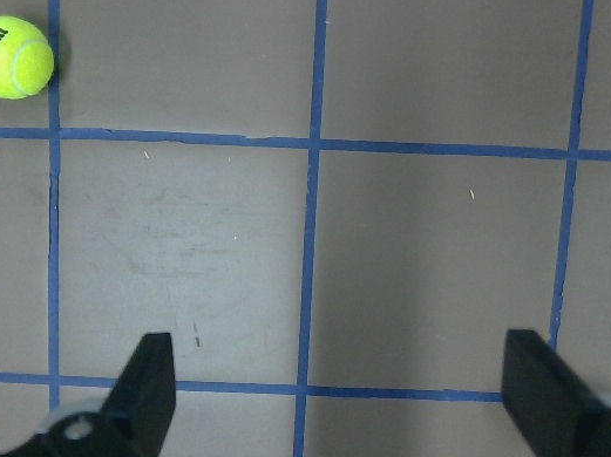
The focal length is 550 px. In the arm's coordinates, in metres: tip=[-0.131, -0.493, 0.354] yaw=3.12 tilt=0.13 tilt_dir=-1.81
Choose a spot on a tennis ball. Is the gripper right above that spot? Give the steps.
Tennis ball: at (8, 54)
Going straight down, the gripper lands at: (309, 221)
Offset right in the picture ≈ -0.241 m
Offset up in the picture ≈ 0.144 m
Picture right, in the arm's axes = (cos(yaw), sin(yaw)) = (cos(3.12), sin(3.12)) = (-1.000, 0.022)
Picture up, in the arm's axes = (-sin(yaw), cos(yaw)) = (-0.022, -1.000)
Move = offset right · picture right + offset up · picture up = -0.241 · (-1.000, 0.022) + 0.144 · (-0.022, -1.000) = (0.238, -0.149) m
Goal = tip + move = (-0.131, -0.493) + (0.238, -0.149) = (0.107, -0.642) m
Length of the move = √(0.238² + (-0.149)²) = 0.281 m
Lined up (within 0.02 m)? 0.281 ≥ 0.02, so no
